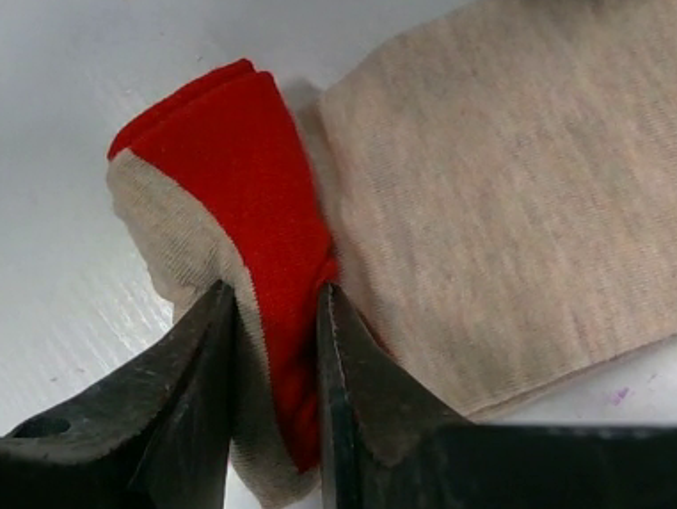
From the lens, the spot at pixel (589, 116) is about 0.144 m away.
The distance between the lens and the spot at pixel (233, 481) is 0.166 m.
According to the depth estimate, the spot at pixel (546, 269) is 0.142 m from the camera.
